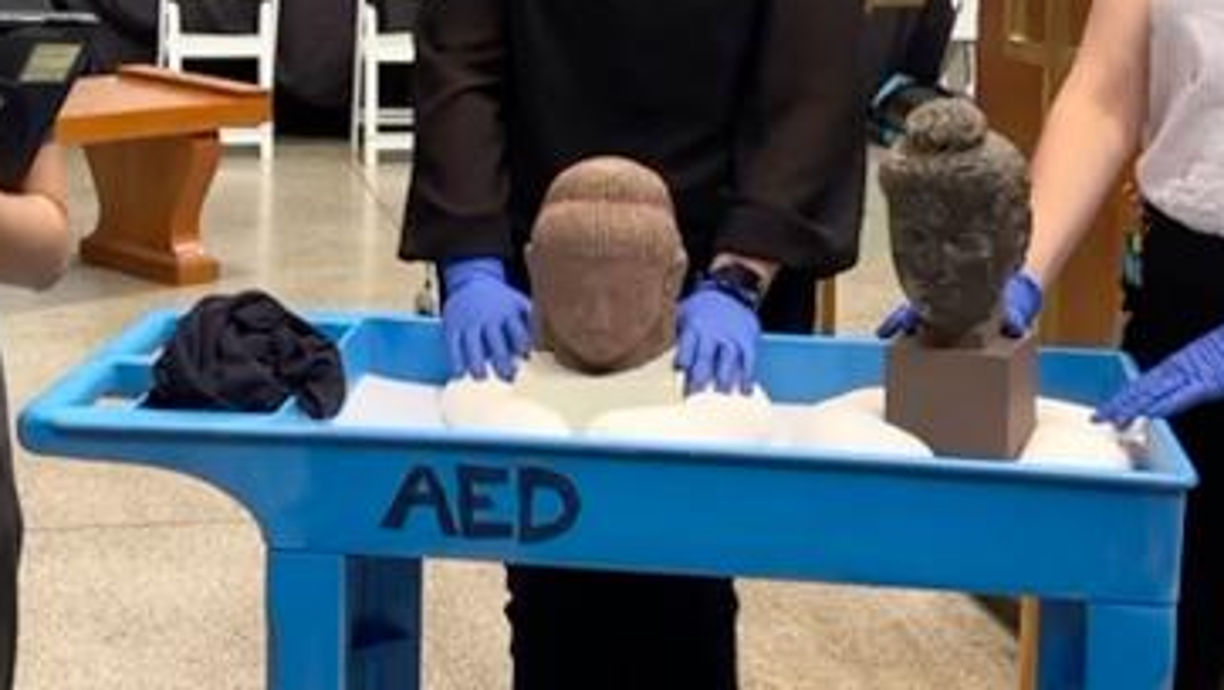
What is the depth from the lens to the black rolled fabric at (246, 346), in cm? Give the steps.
Opposite edges: (150, 371), (347, 382)
Physical size across the view ≈ 17.2 cm
Size in the image = √((347 - 150)² + (382 - 371)²) = 197 px
Focal length ≈ 2280 px
Depth = focal length × physical size / size in the image = 2280 × 17.2 / 197 = 199.1 cm
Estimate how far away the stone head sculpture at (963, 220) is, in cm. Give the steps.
Opposite edges: (951, 96), (959, 344)
Physical size across the view ≈ 21.0 cm
Size in the image = √((959 - 951)² + (344 - 96)²) = 248 px
Depth = focal length × physical size / size in the image = 2280 × 21.0 / 248 = 193.1 cm
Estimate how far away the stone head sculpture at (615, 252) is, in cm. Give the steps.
Opposite edges: (606, 156), (606, 375)
Physical size across the view ≈ 19.7 cm
Size in the image = 375 - 156 = 219 px
Depth = focal length × physical size / size in the image = 2280 × 19.7 / 219 = 205.1 cm
